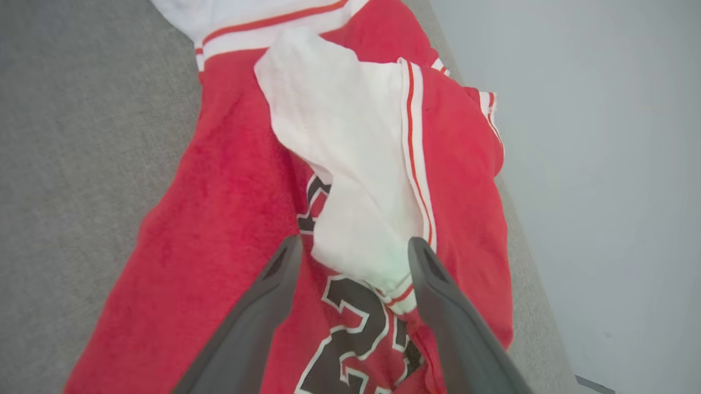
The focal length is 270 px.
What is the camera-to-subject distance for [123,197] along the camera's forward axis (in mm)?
148

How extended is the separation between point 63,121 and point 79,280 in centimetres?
9.2

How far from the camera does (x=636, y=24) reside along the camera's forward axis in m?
0.230

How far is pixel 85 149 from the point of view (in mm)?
148

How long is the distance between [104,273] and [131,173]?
56 mm

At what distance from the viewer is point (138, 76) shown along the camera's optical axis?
0.528 feet

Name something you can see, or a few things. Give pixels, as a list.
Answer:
- wall [602, 164]

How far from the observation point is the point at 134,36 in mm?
165

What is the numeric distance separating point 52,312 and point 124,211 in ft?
0.203

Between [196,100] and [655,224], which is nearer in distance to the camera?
[196,100]

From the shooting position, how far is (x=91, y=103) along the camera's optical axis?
152mm

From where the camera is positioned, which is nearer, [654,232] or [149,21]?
[149,21]

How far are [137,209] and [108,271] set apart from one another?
36 mm

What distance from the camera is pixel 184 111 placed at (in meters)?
0.164

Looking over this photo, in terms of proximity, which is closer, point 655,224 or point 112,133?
point 112,133

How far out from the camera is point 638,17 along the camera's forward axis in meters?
0.227

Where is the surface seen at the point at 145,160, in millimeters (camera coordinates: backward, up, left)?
(-154, 33, 118)

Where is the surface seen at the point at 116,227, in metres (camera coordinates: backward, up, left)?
(-0.144, -0.005, 0.127)
